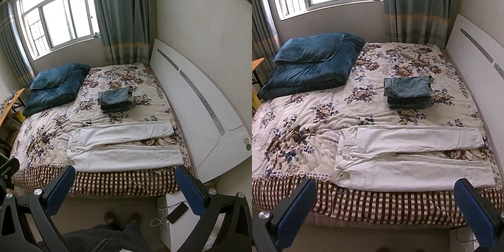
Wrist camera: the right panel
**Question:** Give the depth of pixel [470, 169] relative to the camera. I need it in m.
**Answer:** 0.744 meters.

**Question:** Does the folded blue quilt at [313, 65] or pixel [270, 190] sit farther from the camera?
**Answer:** The folded blue quilt at [313, 65].

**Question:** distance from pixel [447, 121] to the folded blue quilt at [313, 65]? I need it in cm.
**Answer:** 107.1 centimeters.

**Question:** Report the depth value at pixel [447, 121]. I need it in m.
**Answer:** 0.950 meters.

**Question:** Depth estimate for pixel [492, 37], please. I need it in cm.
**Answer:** 90.1 centimeters.

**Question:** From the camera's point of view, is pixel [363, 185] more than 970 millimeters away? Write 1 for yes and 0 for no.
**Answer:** 0

